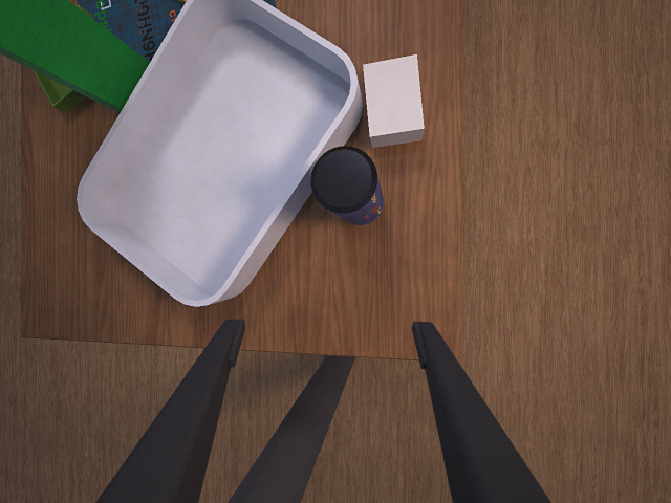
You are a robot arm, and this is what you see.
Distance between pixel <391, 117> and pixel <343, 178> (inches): 5 inches
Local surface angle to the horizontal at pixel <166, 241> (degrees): 0°
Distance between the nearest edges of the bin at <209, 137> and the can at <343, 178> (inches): 1 inch
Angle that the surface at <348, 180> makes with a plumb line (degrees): 90°
